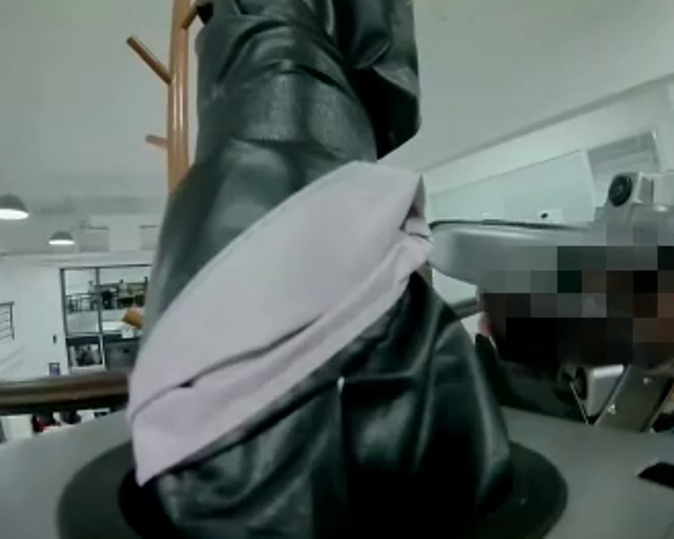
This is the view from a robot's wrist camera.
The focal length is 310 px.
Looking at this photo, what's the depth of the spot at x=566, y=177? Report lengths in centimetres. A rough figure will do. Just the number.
367
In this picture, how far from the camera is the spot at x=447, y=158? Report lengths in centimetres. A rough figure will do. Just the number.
298
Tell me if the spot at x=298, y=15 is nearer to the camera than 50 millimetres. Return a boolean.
False
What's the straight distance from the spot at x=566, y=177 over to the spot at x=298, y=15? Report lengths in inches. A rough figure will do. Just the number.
194
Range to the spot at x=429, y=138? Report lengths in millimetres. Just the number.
3067
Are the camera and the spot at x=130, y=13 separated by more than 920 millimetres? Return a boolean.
True
